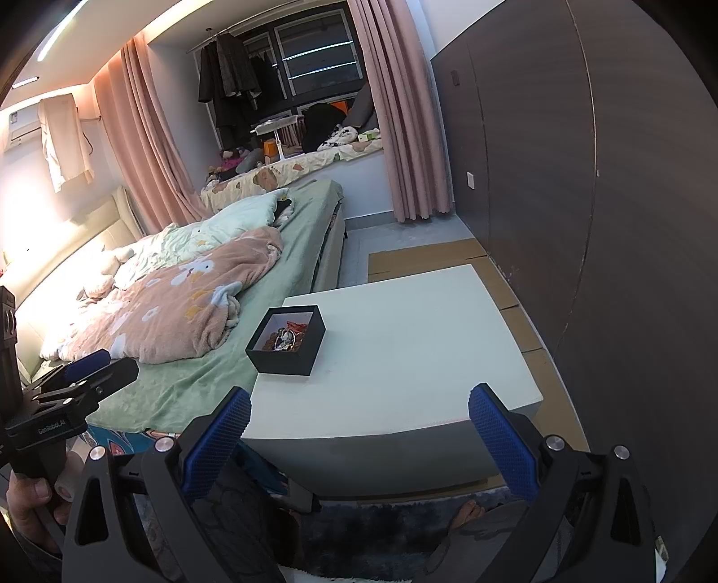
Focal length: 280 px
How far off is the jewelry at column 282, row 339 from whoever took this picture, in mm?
493 mm.
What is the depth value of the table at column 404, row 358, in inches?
17.1 in.
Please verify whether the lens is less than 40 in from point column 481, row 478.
Yep.
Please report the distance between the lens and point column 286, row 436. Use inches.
14.1 in.
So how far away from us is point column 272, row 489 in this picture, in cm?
43.9 cm.
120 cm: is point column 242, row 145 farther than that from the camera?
Yep.
